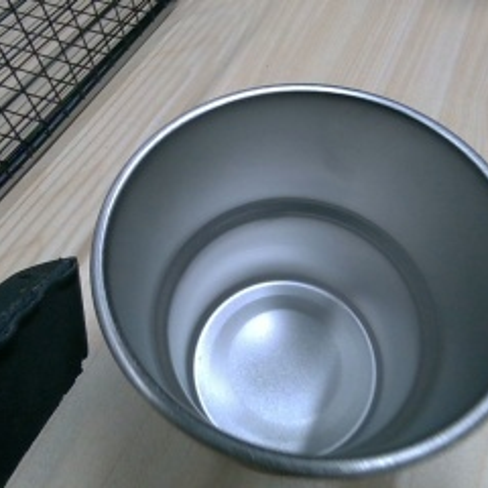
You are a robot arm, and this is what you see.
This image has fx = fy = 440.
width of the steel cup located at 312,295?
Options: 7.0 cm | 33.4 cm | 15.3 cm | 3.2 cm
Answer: 7.0 cm
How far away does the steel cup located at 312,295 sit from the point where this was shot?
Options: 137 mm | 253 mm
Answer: 137 mm
